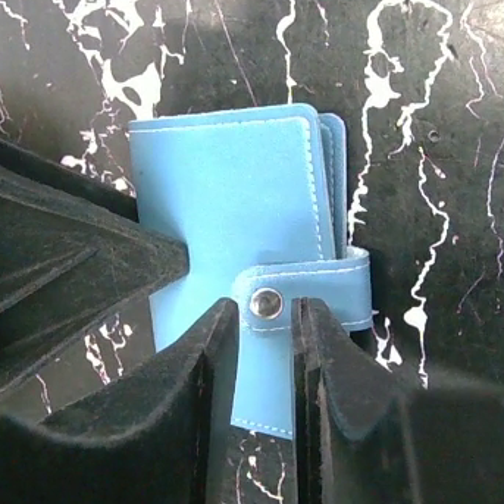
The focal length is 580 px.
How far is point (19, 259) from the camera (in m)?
0.154
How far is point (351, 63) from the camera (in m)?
0.169
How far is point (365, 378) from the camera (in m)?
0.090
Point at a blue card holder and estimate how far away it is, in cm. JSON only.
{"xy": [246, 184], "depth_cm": 17.4}
